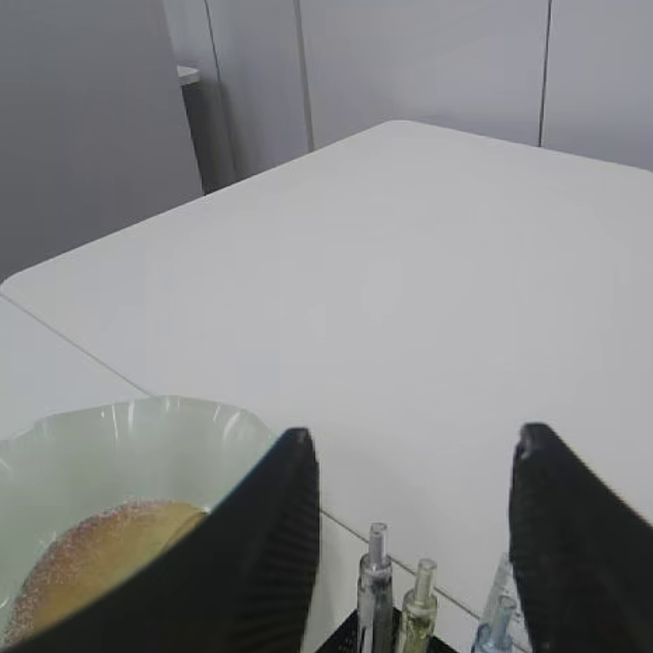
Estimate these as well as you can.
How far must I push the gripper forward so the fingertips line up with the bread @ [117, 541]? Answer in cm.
14.8 cm forward.

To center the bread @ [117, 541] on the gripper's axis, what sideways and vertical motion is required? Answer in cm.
Shift it 13.3 cm left and 16.0 cm down.

